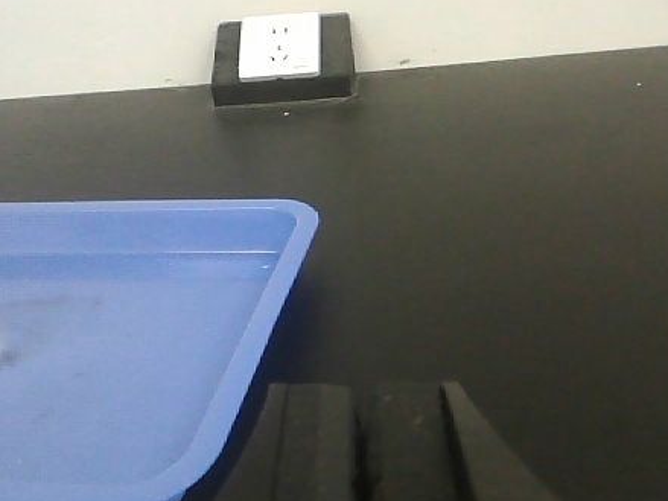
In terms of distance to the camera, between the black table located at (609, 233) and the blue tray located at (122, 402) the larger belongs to the black table.
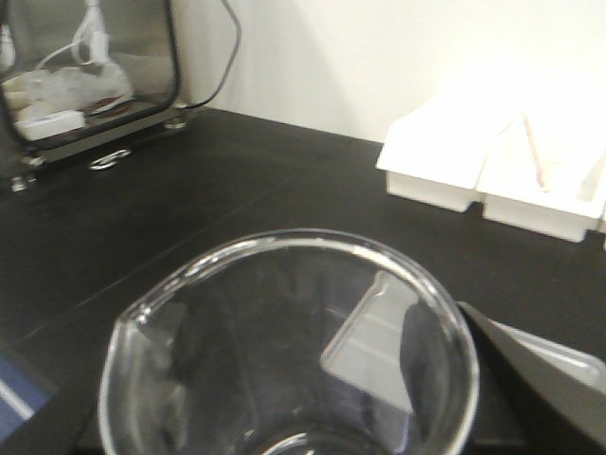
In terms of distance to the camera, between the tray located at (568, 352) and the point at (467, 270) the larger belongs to the point at (467, 270).
